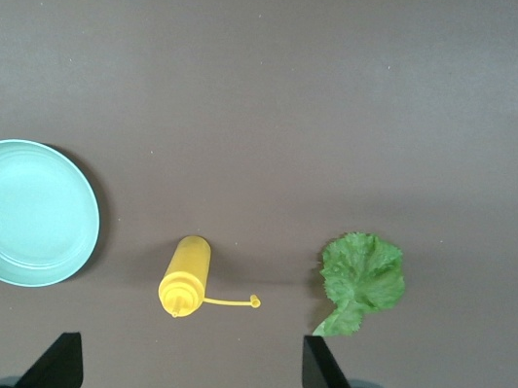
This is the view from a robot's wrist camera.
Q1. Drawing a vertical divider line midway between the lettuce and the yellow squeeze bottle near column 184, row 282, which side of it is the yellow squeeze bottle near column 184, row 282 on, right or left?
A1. left

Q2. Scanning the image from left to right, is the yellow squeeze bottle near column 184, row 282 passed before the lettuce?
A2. yes

